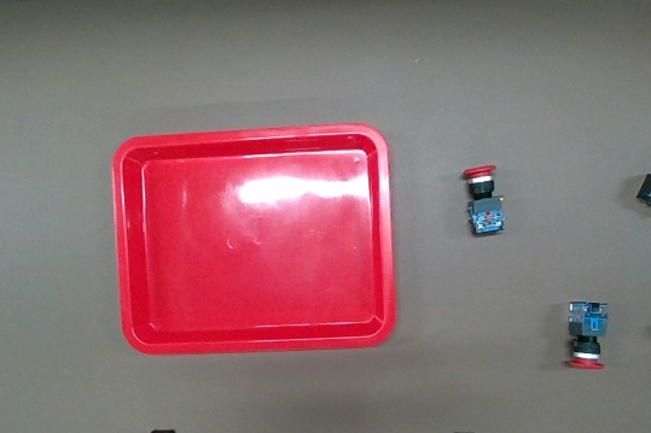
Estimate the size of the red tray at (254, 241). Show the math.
Real span ≈ 32.6 cm
Edges: (117, 247), (390, 233)
Apparent span = √((390 - 117)² + (247 - 233)²) = 273 px
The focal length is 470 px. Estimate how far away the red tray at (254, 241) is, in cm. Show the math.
Depth = focal length × real span / apparent span = 470 × 32.6 / 273 = 56.1 cm
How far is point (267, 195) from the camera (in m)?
0.578
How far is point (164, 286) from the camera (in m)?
0.586
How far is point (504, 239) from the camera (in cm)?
57.1
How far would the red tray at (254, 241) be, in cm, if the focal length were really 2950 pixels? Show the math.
Depth = focal length × real span / apparent span = 2950 × 32.6 / 273 = 352.3 cm
